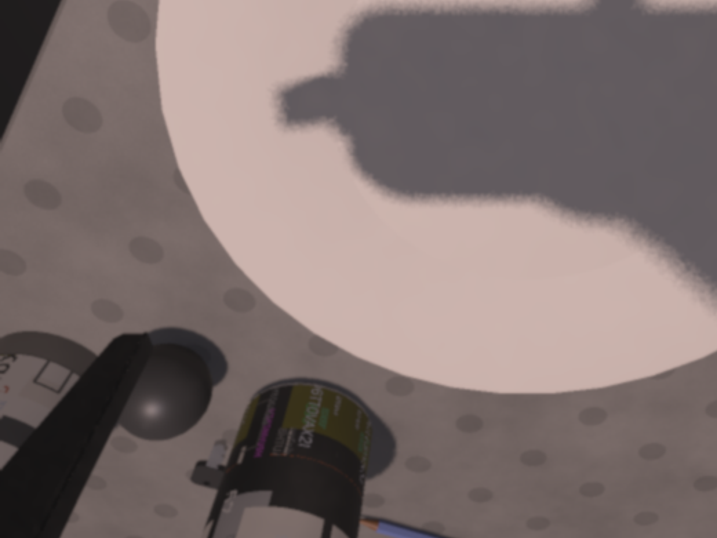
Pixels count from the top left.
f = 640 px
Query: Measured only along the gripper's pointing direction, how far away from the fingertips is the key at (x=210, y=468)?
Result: Approx. 0.120 meters.
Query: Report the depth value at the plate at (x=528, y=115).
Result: Approx. 0.229 meters.
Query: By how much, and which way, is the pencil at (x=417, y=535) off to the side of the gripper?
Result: 0.019 meters to the left.
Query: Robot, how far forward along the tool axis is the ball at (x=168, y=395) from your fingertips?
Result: Approx. 0.093 meters.
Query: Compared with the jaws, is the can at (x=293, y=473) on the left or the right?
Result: Left.
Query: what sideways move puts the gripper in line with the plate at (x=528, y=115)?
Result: 0.027 meters to the right.
